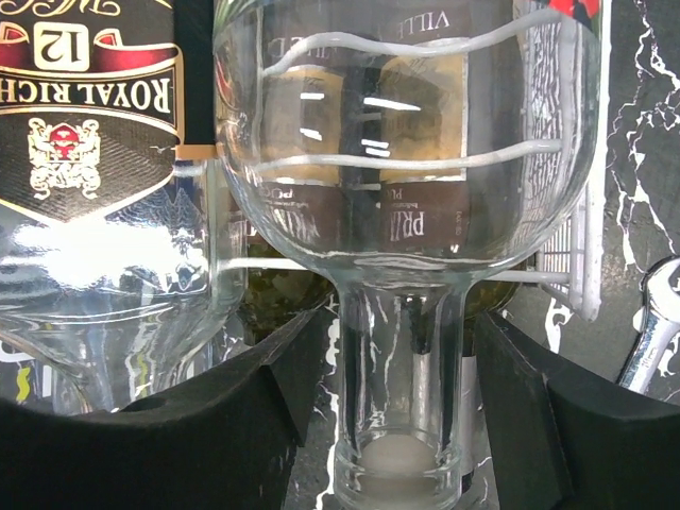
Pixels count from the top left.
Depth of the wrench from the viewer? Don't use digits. twenty-five centimetres
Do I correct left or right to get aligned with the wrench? right
